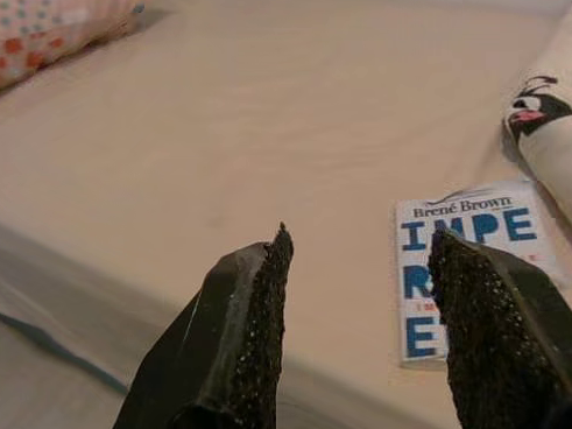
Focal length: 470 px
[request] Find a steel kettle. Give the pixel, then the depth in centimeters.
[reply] I don't see a steel kettle.
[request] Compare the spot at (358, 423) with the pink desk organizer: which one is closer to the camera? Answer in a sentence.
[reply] I can't answer that: there isn't a pink desk organizer in the photo.
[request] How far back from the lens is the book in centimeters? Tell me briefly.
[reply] Roughly 47.7 cm from the viewpoint.
